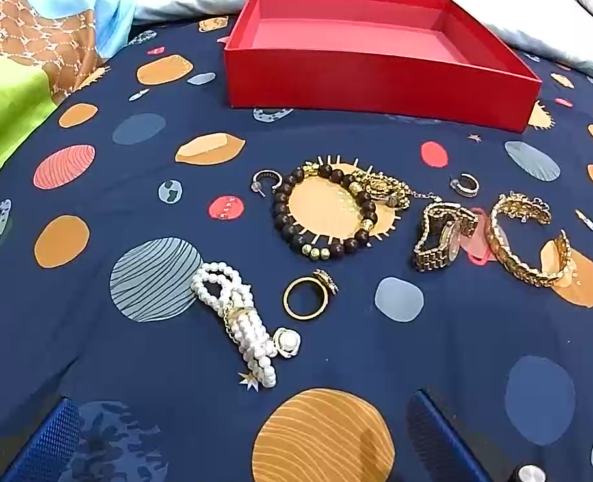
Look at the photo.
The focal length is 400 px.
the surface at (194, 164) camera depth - 10 inches
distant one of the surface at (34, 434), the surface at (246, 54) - The surface at (246, 54)
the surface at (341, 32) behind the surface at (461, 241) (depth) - 8 inches
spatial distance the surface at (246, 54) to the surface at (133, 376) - 9 inches
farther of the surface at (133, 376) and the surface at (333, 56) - The surface at (333, 56)
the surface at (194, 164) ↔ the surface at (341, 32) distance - 11 inches
